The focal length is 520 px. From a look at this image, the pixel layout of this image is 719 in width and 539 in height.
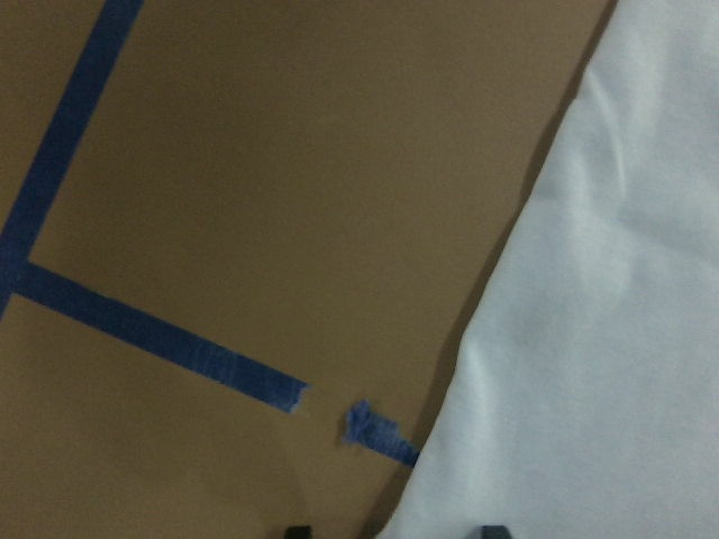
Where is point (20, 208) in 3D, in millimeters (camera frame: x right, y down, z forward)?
(-99, -19, 153)

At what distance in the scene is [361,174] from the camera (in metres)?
0.154

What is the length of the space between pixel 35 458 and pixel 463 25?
0.589 feet

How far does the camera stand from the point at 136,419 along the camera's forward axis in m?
0.153

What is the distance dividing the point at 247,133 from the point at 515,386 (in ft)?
0.356

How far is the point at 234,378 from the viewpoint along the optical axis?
15.4cm

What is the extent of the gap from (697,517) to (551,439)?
0.051m

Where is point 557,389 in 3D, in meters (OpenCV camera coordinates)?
(0.059, 0.035, 0.155)

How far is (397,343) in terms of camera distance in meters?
0.154

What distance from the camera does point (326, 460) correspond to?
15.4 cm

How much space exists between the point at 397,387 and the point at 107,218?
99 mm

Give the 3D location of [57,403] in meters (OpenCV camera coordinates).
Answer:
(-0.089, 0.039, 0.153)

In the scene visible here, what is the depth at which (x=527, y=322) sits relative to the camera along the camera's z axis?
0.507 ft

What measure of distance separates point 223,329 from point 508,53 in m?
0.117

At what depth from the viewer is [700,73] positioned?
155 mm

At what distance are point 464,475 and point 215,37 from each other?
148 millimetres

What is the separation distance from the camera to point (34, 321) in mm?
153

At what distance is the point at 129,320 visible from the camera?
0.153 m
